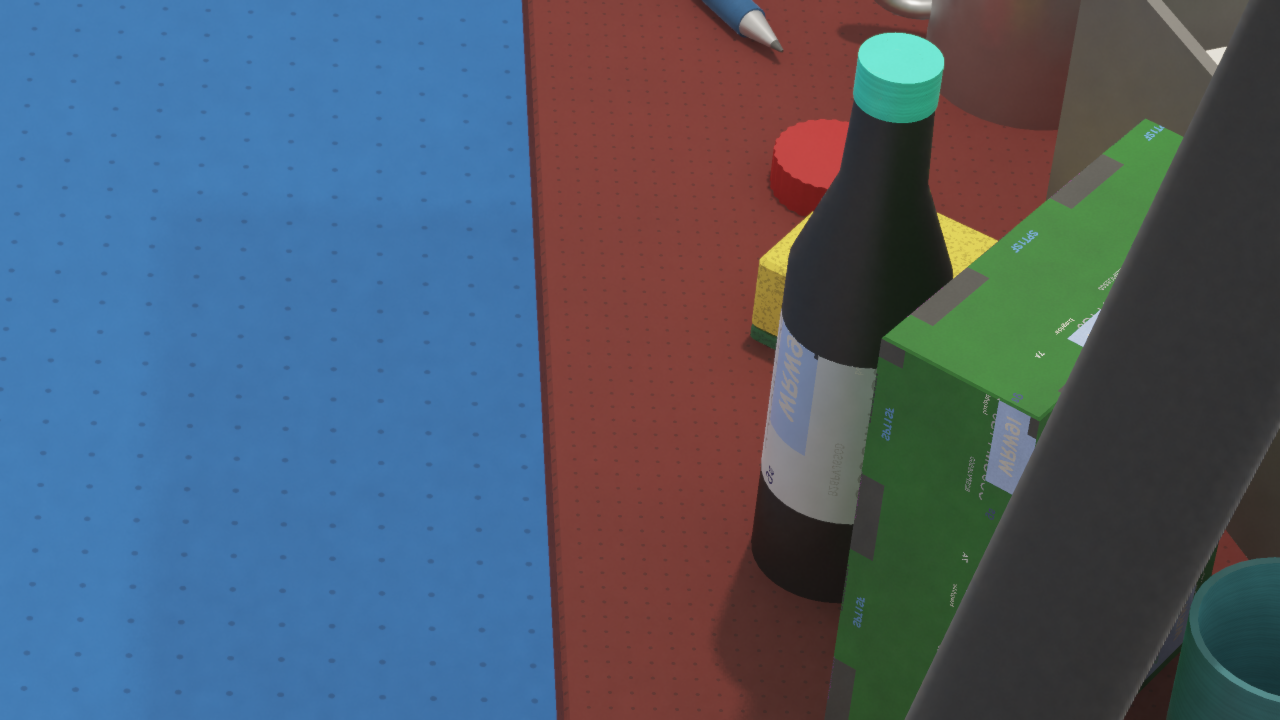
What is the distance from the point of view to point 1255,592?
1.587 metres

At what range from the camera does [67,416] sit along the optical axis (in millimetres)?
3084

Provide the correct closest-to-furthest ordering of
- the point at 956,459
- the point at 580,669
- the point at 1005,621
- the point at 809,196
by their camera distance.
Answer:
the point at 1005,621, the point at 956,459, the point at 580,669, the point at 809,196

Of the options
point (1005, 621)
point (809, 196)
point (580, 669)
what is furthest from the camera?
point (809, 196)

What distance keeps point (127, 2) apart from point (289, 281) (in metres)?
0.361

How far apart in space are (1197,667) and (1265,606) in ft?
0.194

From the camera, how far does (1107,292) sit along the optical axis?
1.496 meters

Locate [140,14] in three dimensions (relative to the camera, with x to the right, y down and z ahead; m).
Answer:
(-0.385, -0.267, 3.454)

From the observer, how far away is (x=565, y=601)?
1.669m

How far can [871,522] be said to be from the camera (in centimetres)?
151.5

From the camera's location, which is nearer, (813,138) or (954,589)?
(954,589)

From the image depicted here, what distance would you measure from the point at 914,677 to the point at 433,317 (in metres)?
1.682

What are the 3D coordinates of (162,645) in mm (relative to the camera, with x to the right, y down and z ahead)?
(-311, 186, 2917)

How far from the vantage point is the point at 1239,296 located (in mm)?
1110

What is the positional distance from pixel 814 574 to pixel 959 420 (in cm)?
22.0

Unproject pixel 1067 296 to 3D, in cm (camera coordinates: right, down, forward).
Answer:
(14.3, -2.1, 149.3)

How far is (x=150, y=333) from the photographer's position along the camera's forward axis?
10.366 feet

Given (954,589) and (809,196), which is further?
(809,196)

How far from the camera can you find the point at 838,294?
1593mm

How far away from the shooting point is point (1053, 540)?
1.191m

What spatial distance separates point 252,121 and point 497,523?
47.7 centimetres

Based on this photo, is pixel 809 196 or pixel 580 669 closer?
pixel 580 669

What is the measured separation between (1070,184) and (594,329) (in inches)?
12.08
